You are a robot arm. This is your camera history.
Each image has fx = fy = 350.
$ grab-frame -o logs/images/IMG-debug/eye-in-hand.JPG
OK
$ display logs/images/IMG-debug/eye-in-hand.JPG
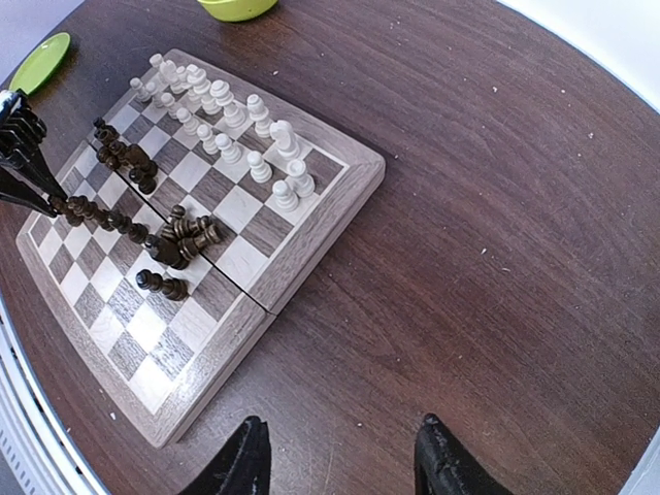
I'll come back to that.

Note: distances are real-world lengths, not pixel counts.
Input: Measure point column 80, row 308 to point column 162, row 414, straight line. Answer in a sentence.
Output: I'd say 4.8 in.
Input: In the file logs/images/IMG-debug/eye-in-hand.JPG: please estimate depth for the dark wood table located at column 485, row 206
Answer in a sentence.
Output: The dark wood table located at column 485, row 206 sits about 10.6 in away.
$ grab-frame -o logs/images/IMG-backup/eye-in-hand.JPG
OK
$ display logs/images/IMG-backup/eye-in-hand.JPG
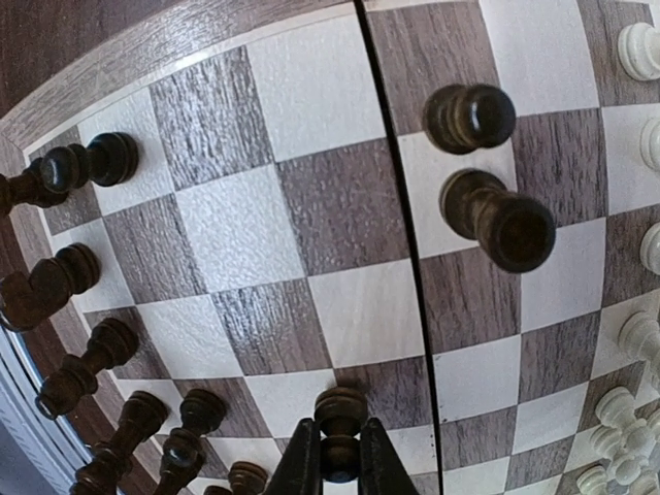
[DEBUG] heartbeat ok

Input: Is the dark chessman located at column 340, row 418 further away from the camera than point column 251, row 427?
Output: no
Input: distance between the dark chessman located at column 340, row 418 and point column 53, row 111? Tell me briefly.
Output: roughly 5.1 in
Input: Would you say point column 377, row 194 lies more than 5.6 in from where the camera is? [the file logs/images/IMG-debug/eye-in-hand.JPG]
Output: yes
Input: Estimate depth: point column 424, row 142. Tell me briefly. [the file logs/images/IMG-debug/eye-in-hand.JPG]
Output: About 11.4 in from the camera.
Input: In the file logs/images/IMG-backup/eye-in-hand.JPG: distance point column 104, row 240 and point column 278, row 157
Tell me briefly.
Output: Just about 2.5 in.
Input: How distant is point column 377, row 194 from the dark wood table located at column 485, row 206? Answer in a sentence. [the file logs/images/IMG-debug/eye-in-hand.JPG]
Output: That's roughly 3.5 in.
